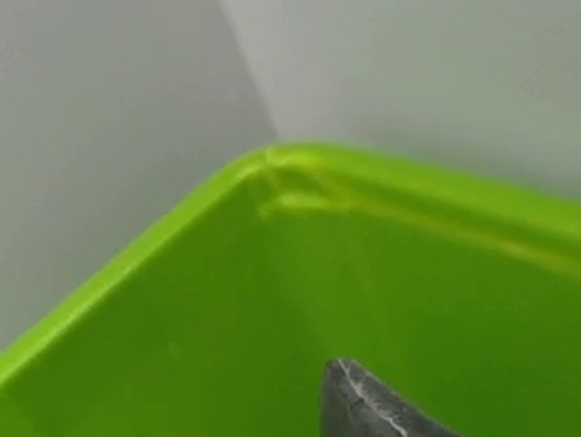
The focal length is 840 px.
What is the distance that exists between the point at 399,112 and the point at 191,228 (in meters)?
0.11

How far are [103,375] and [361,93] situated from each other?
182 millimetres

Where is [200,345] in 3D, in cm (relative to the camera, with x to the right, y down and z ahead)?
(-4.6, 6.5, 42.1)

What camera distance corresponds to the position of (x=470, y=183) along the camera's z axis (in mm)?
361

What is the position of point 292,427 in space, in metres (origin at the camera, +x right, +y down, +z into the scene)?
(0.001, 0.118, 0.473)

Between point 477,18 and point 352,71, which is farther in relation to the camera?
point 352,71

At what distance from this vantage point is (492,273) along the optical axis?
35.9 centimetres

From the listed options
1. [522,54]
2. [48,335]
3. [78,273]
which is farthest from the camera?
[78,273]

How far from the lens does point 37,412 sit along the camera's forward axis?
364 millimetres

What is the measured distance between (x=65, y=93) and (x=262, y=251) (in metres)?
0.13

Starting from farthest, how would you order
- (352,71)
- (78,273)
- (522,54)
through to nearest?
(78,273)
(352,71)
(522,54)

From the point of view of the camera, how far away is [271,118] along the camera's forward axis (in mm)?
497

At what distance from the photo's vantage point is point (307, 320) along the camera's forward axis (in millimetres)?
462

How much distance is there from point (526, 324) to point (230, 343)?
0.15 meters

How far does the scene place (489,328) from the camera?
1.253 feet

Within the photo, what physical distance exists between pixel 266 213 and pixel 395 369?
0.372ft

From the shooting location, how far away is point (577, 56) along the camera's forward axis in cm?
30.5

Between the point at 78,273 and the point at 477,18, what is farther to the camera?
the point at 78,273

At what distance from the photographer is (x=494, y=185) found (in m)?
0.35

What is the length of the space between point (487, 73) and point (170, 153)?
191 millimetres

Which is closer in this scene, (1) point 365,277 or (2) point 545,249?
(2) point 545,249

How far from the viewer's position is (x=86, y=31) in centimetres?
41.8

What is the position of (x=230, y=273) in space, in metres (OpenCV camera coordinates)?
(-0.031, 0.028, 0.425)
